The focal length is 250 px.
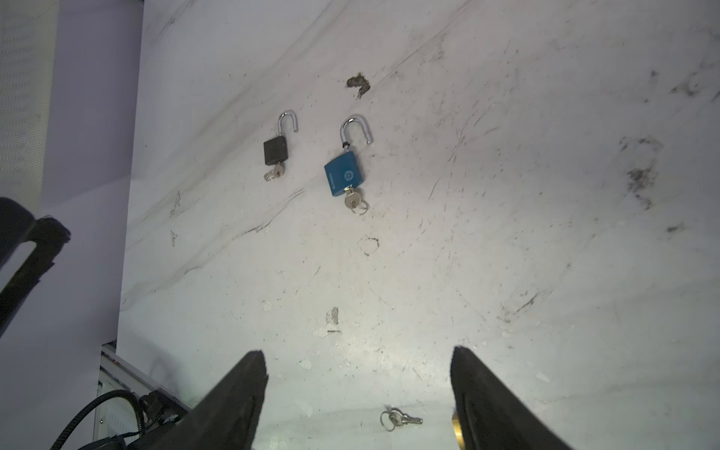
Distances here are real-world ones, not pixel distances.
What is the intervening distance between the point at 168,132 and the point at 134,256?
24.0 centimetres

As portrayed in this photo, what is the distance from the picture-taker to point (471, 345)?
22.1 centimetres

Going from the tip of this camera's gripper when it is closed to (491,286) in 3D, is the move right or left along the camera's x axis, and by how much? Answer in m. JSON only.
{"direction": "right", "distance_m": 0.117}

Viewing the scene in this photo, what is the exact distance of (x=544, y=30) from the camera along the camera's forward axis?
209 mm

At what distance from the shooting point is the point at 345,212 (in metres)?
0.285

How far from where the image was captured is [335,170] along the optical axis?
0.277 metres

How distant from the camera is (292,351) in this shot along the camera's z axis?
30.8 cm

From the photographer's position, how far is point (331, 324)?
28.5 centimetres

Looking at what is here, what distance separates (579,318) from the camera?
0.622 feet

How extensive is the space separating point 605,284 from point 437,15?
26.2 centimetres

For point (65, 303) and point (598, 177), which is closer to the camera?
point (598, 177)

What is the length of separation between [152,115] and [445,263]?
593 millimetres

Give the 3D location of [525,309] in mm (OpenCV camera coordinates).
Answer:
(137, 70, 205)

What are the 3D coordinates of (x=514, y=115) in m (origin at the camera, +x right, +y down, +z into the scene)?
(0.135, -0.082, 0.215)

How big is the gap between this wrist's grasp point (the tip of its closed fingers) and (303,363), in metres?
0.242

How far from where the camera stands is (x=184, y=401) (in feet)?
1.323

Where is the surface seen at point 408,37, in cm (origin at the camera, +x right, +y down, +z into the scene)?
(5.5, -17.5, 26.2)

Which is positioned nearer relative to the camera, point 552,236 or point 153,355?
point 552,236

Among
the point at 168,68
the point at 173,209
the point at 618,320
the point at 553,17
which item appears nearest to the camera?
the point at 618,320

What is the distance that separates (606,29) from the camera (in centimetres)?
19.1

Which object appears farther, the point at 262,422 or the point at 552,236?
the point at 262,422

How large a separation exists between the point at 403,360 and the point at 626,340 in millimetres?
167

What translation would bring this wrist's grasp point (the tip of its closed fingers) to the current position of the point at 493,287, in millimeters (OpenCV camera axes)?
(119, 5, 121)

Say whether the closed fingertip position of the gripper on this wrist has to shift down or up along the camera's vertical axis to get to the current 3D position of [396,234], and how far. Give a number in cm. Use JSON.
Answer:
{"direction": "up", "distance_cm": 3.5}

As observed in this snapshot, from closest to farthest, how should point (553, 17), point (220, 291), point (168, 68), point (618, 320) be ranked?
1. point (618, 320)
2. point (553, 17)
3. point (220, 291)
4. point (168, 68)

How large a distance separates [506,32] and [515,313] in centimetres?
22.6
